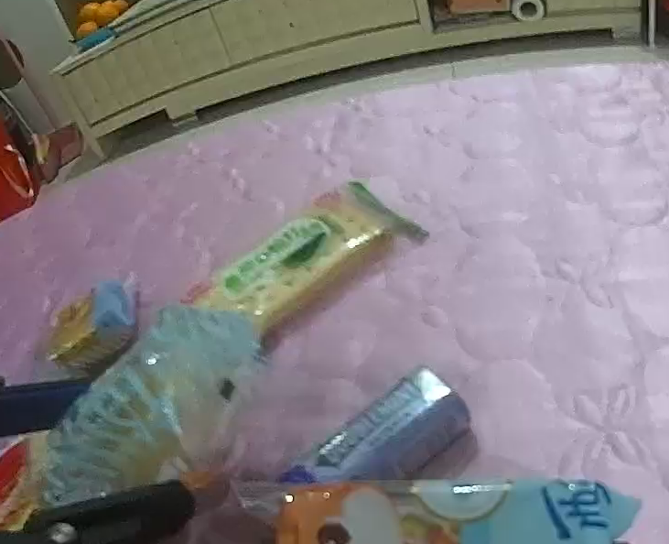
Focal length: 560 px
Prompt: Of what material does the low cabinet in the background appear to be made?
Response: Painted or pale wood

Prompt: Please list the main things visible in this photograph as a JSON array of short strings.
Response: ["pink quilted cloth", "yellow and green packet", "blue and silver wrapped roll", "light blue packet with an orange cartoon animal", "small yellow and blue packet", "translucent ridged packet", "dark gripper jaws", "pale low cabinet", "orange round fruits", "white ring-shaped object"]

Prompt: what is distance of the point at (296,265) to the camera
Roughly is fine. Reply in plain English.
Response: Looks like 28cm.

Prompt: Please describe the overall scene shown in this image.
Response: Several packaged items lie on a quilted pink covering, viewed from just above with dark gripper jaws entering from the left and lower left. A pale, low cabinet stands in the background, with orange round fruits at its upper left.

